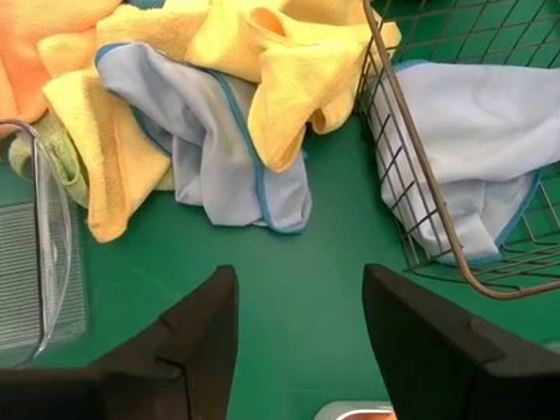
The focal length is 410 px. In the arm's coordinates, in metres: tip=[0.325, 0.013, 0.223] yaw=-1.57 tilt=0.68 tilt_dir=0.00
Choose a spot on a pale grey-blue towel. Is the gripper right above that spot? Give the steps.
Pale grey-blue towel: at (509, 124)
Where the gripper would land: (272, 336)
Offset right in the picture ≈ 0.197 m
Offset up in the picture ≈ 0.168 m
Picture right, in the arm's axes = (cos(yaw), sin(yaw)) = (cos(-1.57), sin(-1.57)) = (0.001, -1.000)
Picture up, in the arm's axes = (-sin(yaw), cos(yaw)) = (1.000, 0.001)
Move = offset right * picture right + offset up * picture up = 0.197 * (0.001, -1.000) + 0.168 * (1.000, 0.001) = (0.168, -0.197) m
New position = tip + move = (0.325, 0.013) + (0.168, -0.197) = (0.493, -0.184) m
Length of the move = sqrt(0.168^2 + (-0.197)^2) = 0.259 m
Lined up (within 0.02 m)? 0.259 >= 0.02, so no
